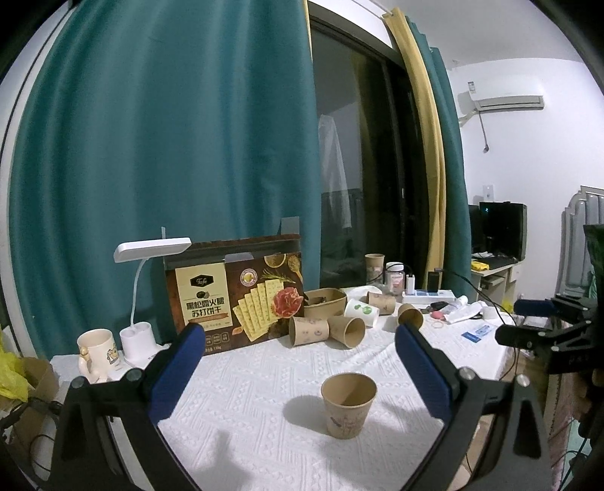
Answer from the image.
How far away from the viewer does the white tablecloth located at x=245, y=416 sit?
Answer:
30.5 cm
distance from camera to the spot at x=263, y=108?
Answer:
57.2 cm
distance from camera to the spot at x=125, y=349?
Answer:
39.0 cm
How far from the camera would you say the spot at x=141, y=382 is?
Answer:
6.0 cm
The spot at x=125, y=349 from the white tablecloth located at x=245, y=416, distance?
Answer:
32.8 cm
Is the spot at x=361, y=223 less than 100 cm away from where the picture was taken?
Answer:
no
